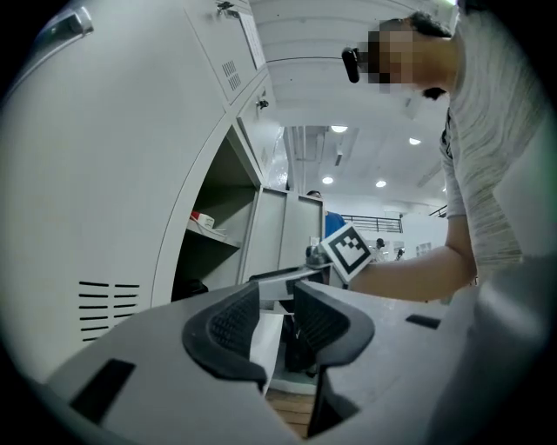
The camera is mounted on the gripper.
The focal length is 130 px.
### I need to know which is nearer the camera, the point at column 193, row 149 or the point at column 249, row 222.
the point at column 193, row 149

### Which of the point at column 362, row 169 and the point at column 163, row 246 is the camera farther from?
The point at column 362, row 169, by depth.

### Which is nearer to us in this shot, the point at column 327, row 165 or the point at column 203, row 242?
The point at column 203, row 242 is closer.

